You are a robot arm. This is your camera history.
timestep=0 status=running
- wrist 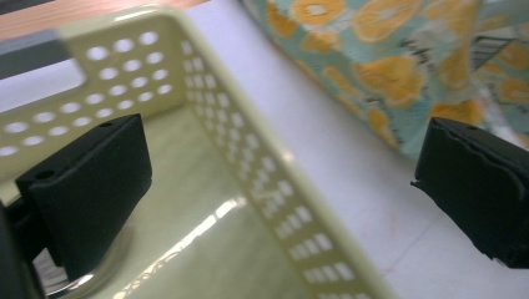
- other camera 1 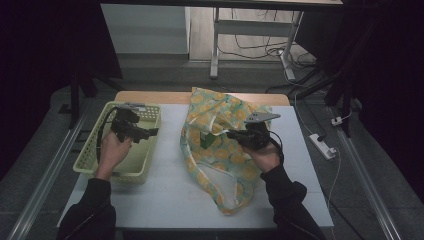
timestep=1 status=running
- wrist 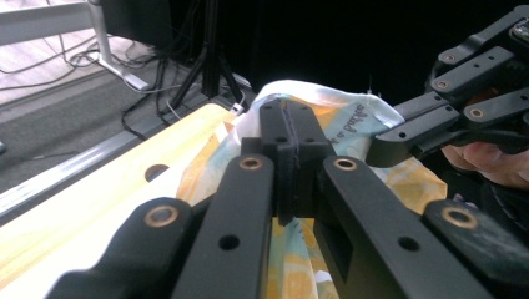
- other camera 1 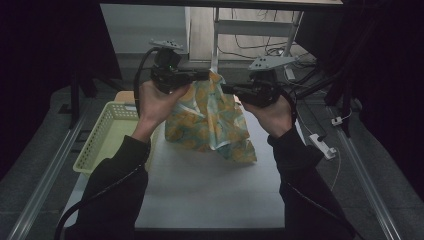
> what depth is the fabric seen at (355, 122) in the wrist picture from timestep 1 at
The distance from the camera to the fabric seen at (355, 122) in the wrist picture from timestep 1 is 0.139 m.
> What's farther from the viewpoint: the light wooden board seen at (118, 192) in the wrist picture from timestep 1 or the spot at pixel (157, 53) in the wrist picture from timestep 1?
Of the light wooden board seen at (118, 192) in the wrist picture from timestep 1 and the spot at pixel (157, 53) in the wrist picture from timestep 1, the more distant from the viewpoint is the spot at pixel (157, 53) in the wrist picture from timestep 1.
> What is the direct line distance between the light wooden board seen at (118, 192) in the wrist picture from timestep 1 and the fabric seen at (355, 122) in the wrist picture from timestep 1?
The 3D distance between the light wooden board seen at (118, 192) in the wrist picture from timestep 1 and the fabric seen at (355, 122) in the wrist picture from timestep 1 comes to 0.455 m.
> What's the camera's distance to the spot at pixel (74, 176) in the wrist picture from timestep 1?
The estimated depth of the spot at pixel (74, 176) in the wrist picture from timestep 1 from the camera is 1.150 m.
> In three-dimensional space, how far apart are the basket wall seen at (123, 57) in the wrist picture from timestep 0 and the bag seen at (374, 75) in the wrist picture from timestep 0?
The distance from the basket wall seen at (123, 57) in the wrist picture from timestep 0 to the bag seen at (374, 75) in the wrist picture from timestep 0 is 0.167 m.
